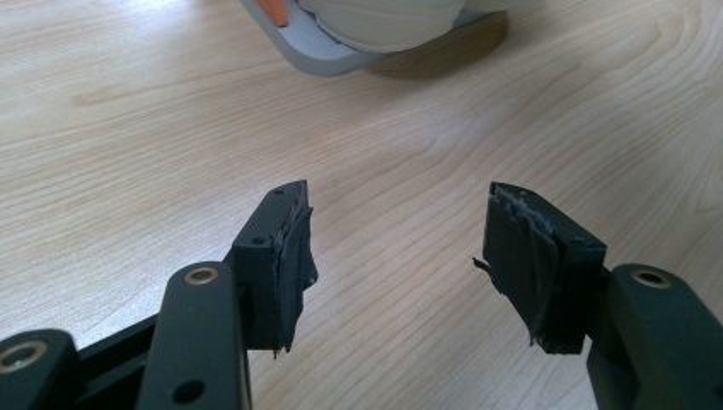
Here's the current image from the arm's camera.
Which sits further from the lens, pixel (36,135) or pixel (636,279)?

pixel (36,135)

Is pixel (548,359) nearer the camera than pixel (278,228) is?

No

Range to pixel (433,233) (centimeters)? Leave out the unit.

18.3

